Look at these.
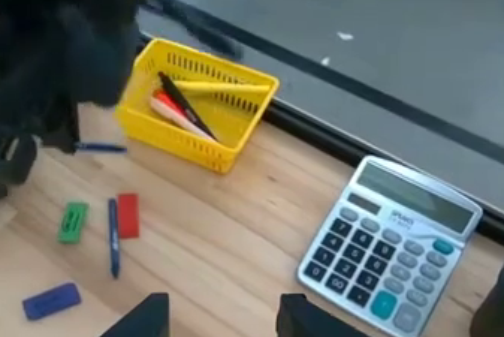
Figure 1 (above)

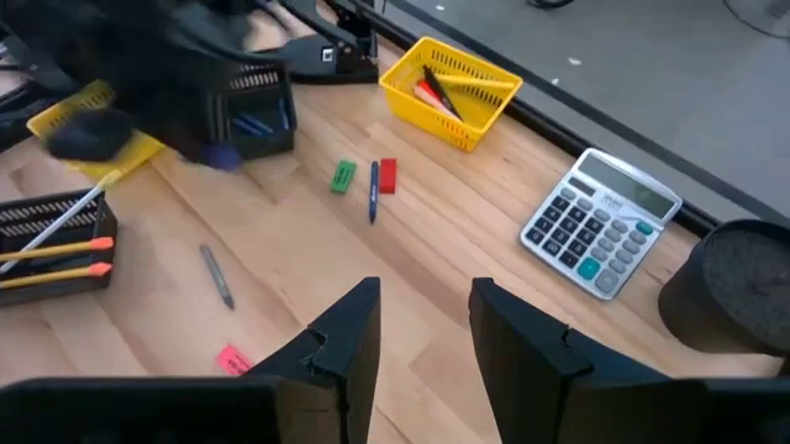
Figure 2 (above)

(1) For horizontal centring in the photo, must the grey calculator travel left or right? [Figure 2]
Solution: left
